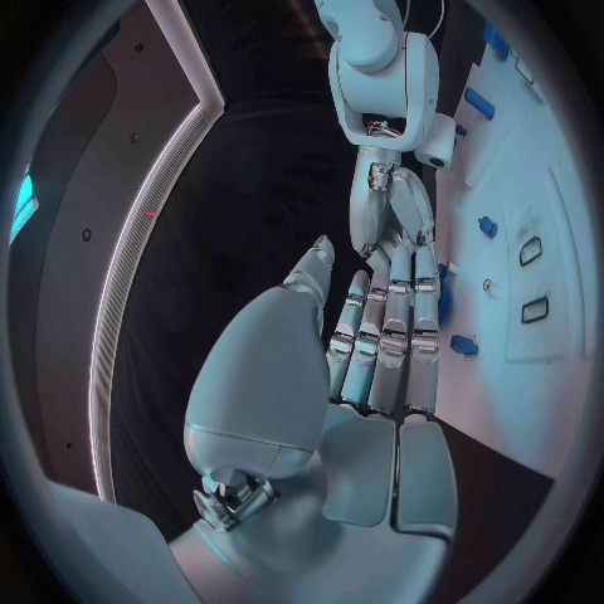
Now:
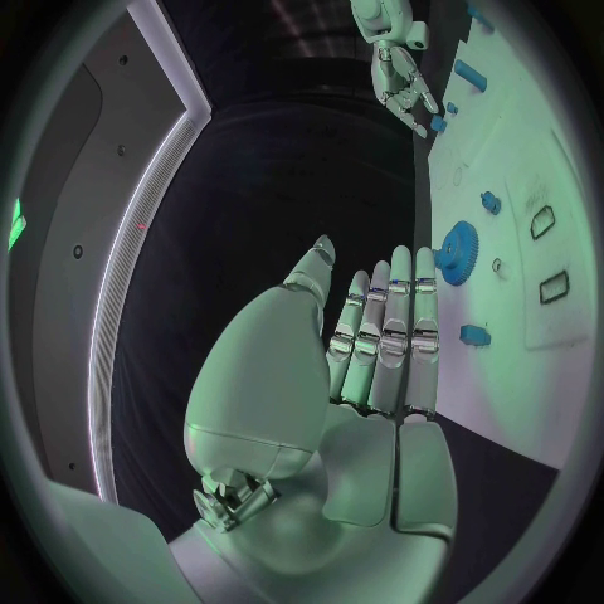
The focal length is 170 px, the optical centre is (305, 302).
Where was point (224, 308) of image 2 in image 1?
[230, 301]
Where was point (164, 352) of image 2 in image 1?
[168, 340]
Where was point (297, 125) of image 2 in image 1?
[309, 125]
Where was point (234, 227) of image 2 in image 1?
[243, 222]
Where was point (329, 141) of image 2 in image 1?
[339, 144]
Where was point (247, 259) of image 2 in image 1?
[254, 255]
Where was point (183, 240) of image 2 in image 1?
[191, 231]
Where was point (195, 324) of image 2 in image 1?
[200, 313]
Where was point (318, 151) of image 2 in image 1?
[329, 154]
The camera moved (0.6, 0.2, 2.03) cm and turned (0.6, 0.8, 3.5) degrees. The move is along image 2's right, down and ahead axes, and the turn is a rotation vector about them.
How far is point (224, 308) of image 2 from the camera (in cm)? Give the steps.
Match in image 1: (230, 301)
Lens distortion: small
Corrected for the turn = (230, 301) rotated by (-0.6, -0.8, -3.5) degrees = (227, 307)
Shift in x = 227 − 224 = 3 px, too small to triangulate
Depth ≈ 64.5 cm
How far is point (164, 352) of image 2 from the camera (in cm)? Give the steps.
Match in image 1: (168, 340)
Lens distortion: too large to triangulate
Depth ≈ 66.4 cm
